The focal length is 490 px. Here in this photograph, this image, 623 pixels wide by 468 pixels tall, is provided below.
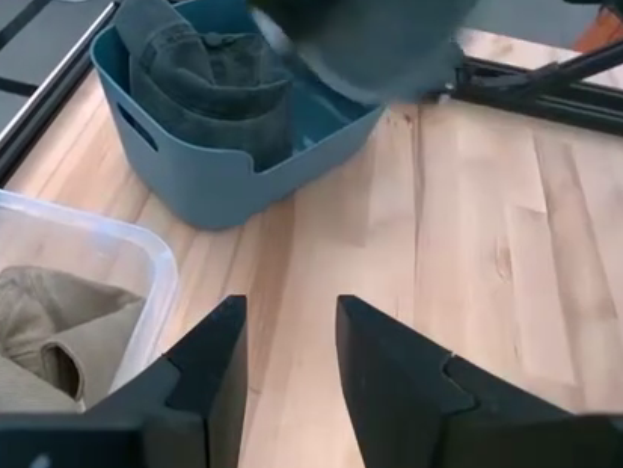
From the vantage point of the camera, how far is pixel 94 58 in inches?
14.68

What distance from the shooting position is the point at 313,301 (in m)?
0.413

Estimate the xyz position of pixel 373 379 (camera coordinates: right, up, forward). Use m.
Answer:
(0.010, -0.024, 0.082)

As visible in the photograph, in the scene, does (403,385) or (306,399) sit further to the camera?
(306,399)

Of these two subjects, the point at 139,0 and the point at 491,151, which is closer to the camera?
the point at 139,0

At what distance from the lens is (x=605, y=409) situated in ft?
1.342

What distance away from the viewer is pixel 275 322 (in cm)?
39.3

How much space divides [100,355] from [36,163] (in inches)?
12.83

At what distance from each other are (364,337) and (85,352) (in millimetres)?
151

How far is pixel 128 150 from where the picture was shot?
436mm

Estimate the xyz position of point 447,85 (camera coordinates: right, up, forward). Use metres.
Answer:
(0.161, 0.179, 0.613)

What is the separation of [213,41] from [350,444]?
0.372m

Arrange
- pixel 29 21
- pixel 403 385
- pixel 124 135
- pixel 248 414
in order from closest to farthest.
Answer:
pixel 403 385 < pixel 248 414 < pixel 124 135 < pixel 29 21

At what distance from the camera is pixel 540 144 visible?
0.607 m

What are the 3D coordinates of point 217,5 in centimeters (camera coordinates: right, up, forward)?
(-9.2, 22.3, 46.9)

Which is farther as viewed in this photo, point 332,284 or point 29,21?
point 29,21

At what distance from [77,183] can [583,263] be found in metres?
0.489

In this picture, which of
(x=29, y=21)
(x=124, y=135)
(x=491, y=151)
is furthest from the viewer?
(x=29, y=21)

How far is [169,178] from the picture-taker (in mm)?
385

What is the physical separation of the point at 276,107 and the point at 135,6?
0.482ft

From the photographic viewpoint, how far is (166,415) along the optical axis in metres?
0.056

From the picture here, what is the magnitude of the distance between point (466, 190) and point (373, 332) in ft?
1.565

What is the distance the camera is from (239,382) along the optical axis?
85 millimetres
